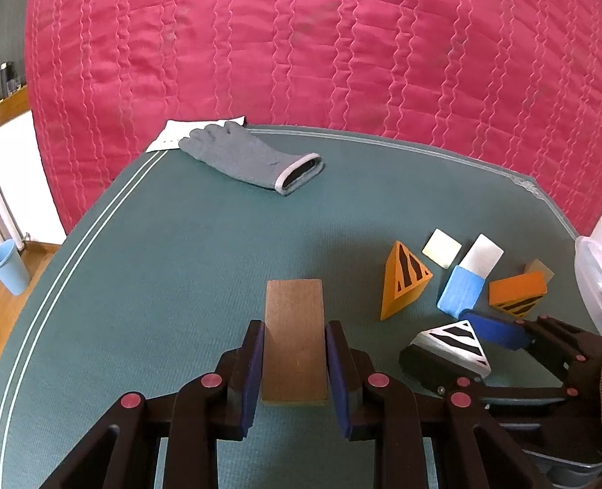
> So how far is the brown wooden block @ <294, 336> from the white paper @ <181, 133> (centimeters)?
~40.4 cm
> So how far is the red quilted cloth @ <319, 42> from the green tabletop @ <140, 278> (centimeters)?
~42.0 cm
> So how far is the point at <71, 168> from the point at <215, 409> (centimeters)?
~69.8 cm
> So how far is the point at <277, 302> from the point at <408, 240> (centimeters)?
~17.3 cm
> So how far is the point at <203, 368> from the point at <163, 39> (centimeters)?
~50.4 cm
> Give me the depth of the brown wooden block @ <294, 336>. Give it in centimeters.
~11.2 cm
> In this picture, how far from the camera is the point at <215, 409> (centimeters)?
~6.8 cm
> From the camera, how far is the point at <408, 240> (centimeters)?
~25.0 cm
